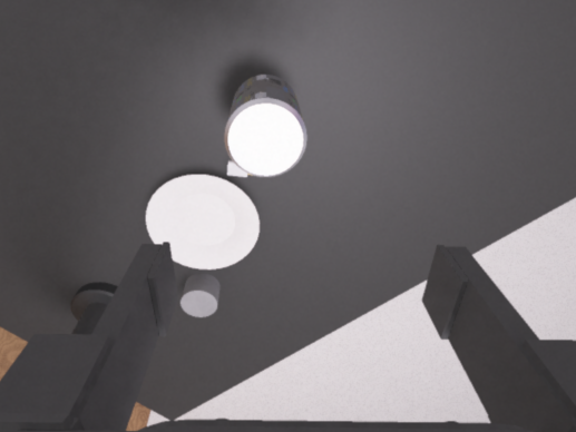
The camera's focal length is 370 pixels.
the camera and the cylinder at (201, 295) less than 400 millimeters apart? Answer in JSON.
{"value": false}
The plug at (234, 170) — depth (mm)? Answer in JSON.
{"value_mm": 447}
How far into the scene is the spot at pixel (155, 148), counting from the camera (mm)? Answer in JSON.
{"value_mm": 436}
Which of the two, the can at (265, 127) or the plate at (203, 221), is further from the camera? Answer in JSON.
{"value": "plate"}
